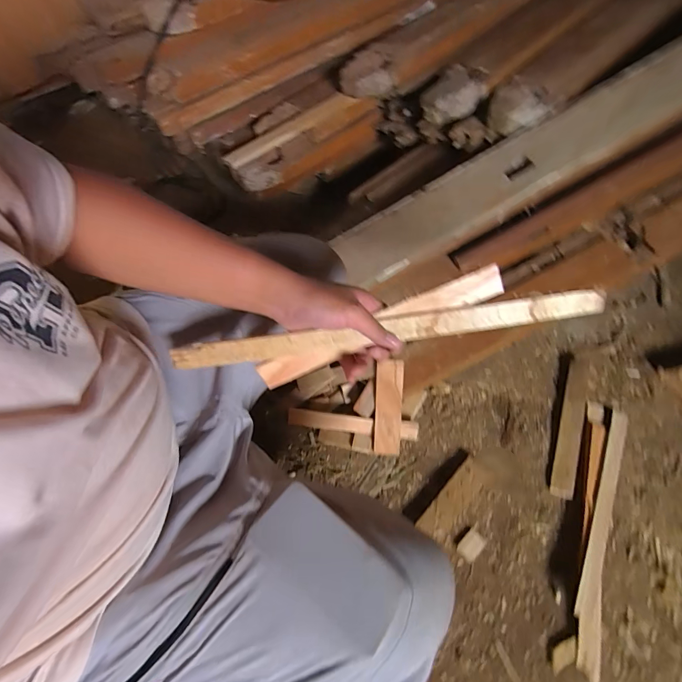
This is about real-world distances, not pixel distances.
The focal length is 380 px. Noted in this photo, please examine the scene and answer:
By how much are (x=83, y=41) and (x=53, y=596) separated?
4.069 ft

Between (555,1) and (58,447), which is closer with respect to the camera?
(58,447)

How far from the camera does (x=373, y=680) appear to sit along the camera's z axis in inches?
13.53

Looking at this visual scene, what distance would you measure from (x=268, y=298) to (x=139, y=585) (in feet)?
0.944

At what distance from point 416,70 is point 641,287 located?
750mm

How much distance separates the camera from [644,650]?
0.572 meters

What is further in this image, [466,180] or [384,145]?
[384,145]

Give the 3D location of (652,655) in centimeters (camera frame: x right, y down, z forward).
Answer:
(49.3, 49.9, 56.7)

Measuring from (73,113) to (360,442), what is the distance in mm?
1501

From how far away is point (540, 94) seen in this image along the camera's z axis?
29.83 inches

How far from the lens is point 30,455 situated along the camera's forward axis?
0.749 ft

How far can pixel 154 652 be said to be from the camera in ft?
1.067

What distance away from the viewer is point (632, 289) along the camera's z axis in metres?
0.902

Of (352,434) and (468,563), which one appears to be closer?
(468,563)

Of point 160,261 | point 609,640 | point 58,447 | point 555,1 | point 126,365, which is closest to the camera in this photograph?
point 58,447

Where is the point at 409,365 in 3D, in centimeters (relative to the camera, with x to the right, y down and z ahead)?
(14.1, 5.1, 77.1)

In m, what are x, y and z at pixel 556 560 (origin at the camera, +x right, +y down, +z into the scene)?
(0.382, 0.391, 0.647)

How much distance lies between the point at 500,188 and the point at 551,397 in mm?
448

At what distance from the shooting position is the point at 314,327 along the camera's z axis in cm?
41.7

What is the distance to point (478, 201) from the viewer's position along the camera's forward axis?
739 millimetres

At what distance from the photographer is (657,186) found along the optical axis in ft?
2.500

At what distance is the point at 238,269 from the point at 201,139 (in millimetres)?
719

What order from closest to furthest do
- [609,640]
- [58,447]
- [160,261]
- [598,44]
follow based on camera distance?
[58,447] → [160,261] → [609,640] → [598,44]
